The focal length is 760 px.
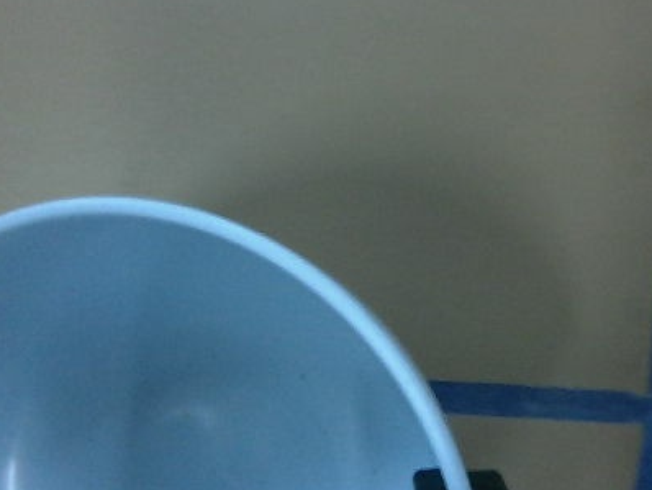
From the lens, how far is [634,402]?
0.21 metres

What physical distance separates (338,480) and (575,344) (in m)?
0.08

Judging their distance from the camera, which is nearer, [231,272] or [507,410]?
[231,272]

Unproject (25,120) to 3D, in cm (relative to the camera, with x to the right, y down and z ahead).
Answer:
(-8.7, -3.6, 23.0)

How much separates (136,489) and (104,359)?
33 mm

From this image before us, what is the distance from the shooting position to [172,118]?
225 mm

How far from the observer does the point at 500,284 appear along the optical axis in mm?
216

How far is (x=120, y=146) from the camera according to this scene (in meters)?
0.23

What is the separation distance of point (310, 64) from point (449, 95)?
4.1 centimetres

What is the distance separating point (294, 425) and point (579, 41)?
13.3 centimetres

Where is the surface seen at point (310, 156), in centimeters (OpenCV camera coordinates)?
(-0.4, -2.6, 22.2)

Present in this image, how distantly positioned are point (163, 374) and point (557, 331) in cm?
11.0

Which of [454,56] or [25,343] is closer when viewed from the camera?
[25,343]

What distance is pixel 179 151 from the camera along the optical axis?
0.23m

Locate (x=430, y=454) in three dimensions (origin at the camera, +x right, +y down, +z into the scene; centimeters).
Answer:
(2.3, 4.6, 16.4)

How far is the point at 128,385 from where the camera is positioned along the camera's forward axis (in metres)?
0.19

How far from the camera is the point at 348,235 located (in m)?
0.22

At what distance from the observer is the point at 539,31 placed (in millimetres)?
214

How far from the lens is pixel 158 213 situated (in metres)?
0.16

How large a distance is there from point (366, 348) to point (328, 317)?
1.1 centimetres

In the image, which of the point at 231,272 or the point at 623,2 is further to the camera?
the point at 623,2
